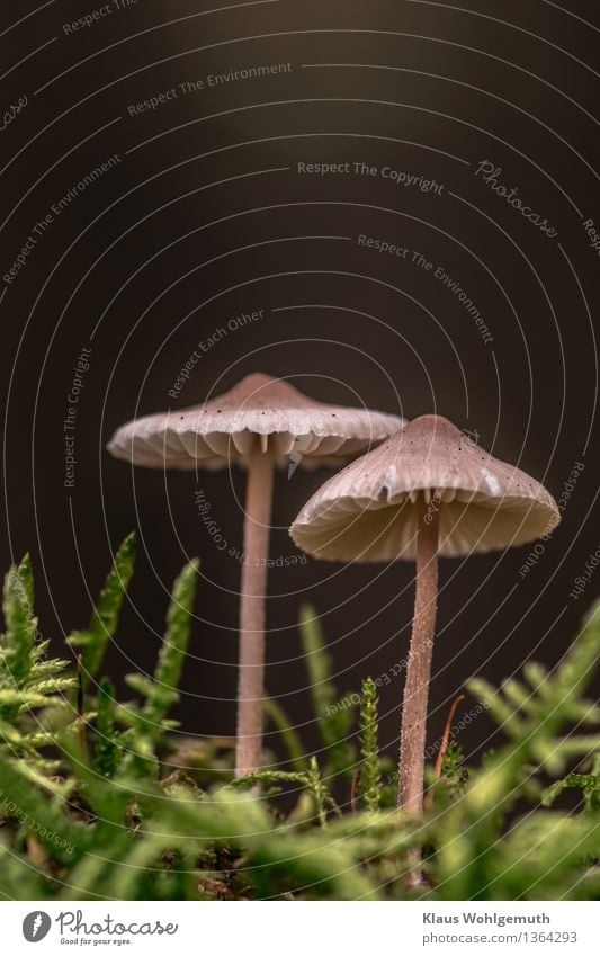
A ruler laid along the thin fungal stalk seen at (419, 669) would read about 4.0 cm.
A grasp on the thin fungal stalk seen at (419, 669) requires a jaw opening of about 0.2 cm.
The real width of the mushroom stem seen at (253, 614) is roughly 0.3 cm.
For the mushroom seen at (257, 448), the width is 3.7 cm.
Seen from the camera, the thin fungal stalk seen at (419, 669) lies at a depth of 13.7 cm.
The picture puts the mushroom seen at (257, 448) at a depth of 17.7 cm.
